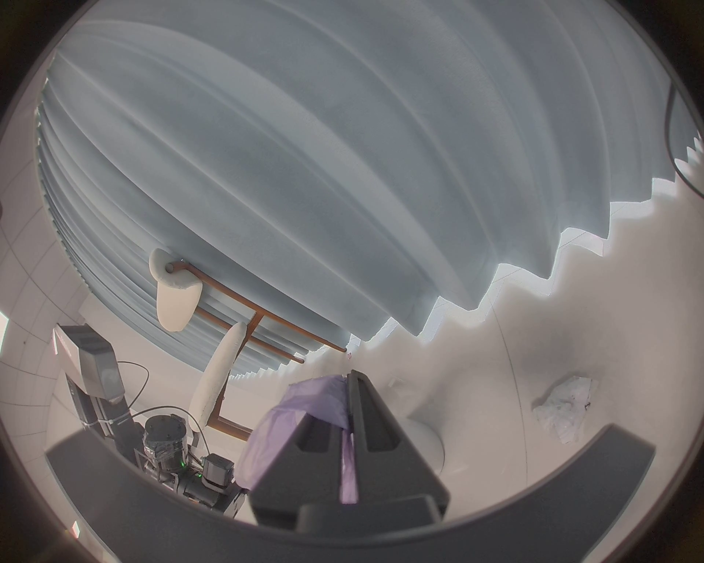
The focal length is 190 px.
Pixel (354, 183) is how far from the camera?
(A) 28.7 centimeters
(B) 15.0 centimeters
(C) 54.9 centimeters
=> A
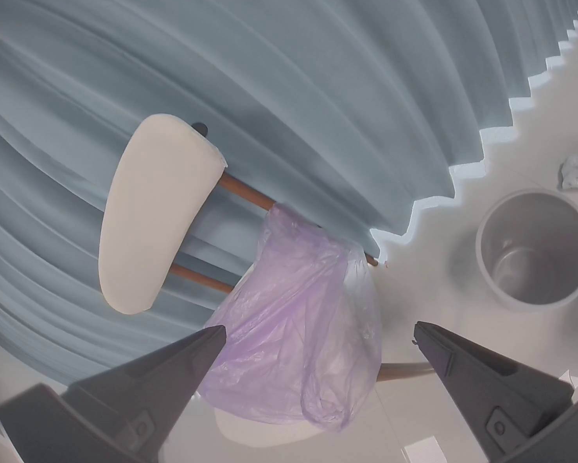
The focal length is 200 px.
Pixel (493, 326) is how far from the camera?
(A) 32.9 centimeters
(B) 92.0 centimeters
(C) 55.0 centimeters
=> A
